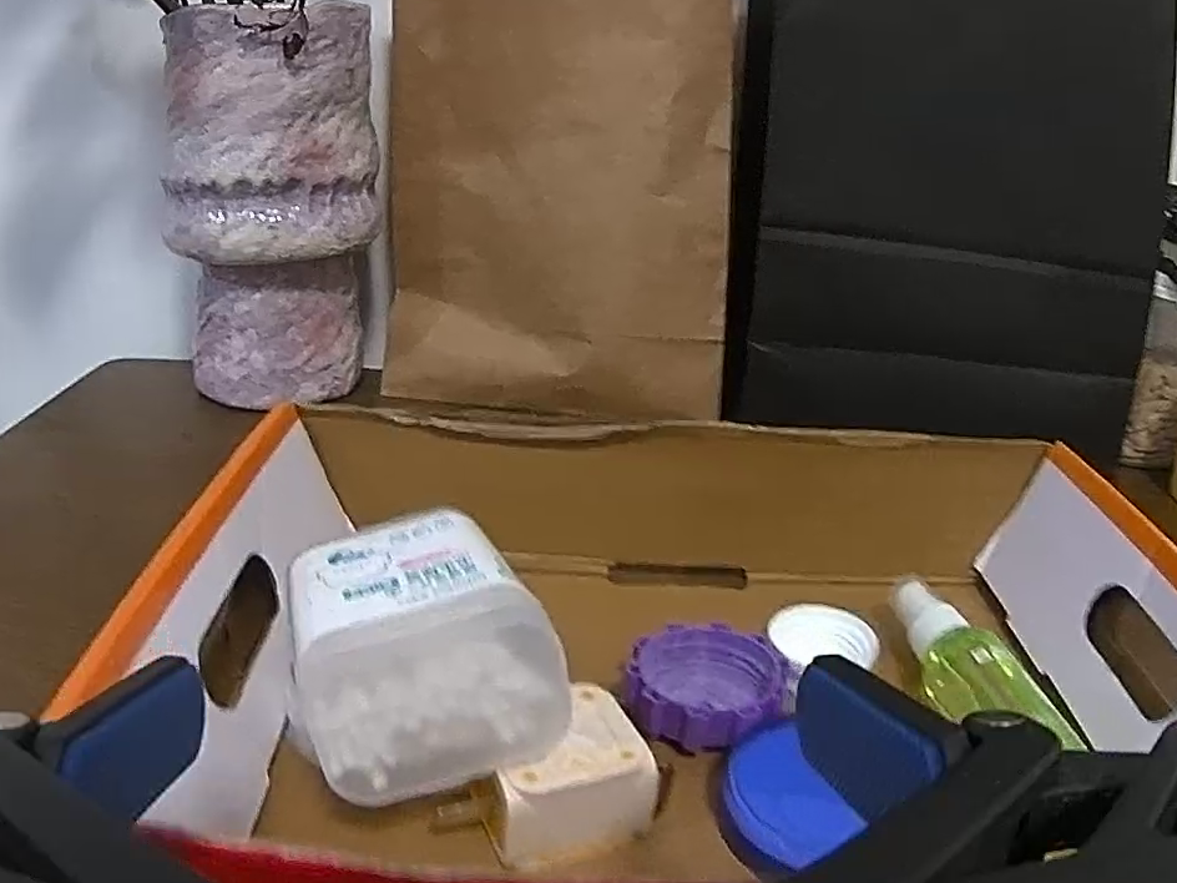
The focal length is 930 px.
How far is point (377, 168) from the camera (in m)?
0.548
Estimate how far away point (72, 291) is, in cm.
66.9
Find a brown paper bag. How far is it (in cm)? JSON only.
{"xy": [560, 105], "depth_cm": 52.3}
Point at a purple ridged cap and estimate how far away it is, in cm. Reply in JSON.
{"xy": [698, 685], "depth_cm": 29.0}
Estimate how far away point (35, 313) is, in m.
0.680
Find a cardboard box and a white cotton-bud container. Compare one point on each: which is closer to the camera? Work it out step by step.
Cardboard box: pixel (636, 528), depth ~ 38.6 cm
White cotton-bud container: pixel (429, 662), depth ~ 22.8 cm
Compare the depths: 22.8 < 38.6
Closer: white cotton-bud container
